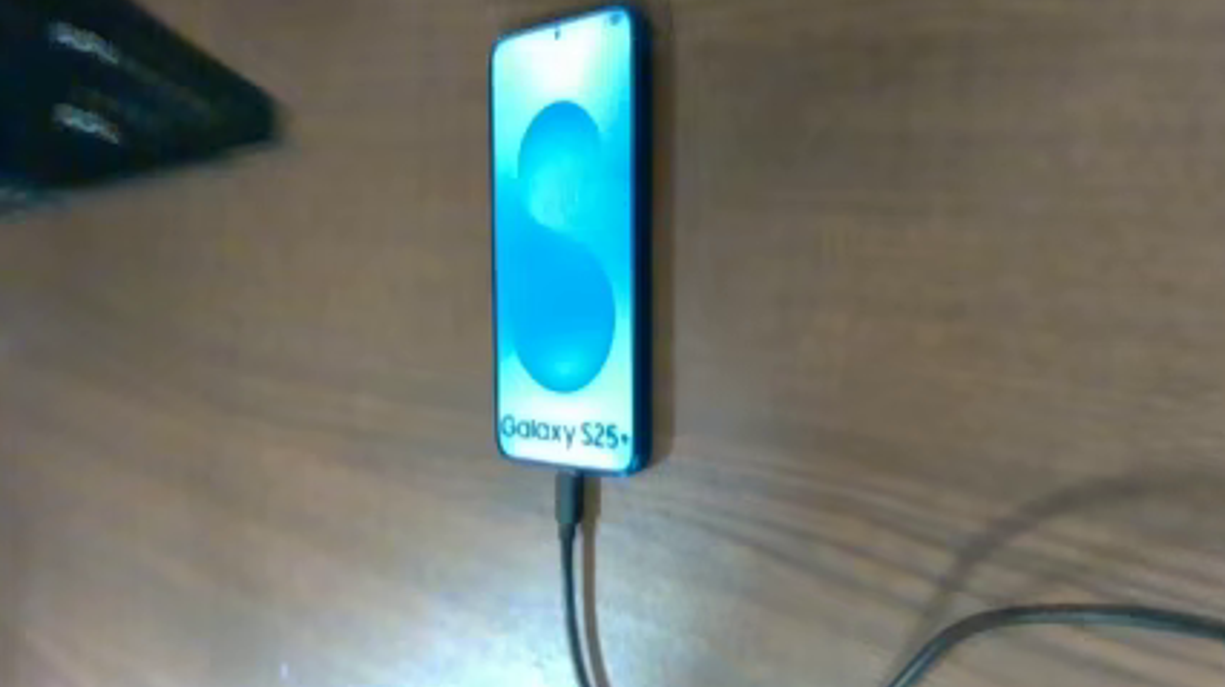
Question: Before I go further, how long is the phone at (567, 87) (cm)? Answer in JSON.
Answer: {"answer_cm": 15.9}

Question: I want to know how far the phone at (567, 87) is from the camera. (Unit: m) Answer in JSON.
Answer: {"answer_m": 0.330}

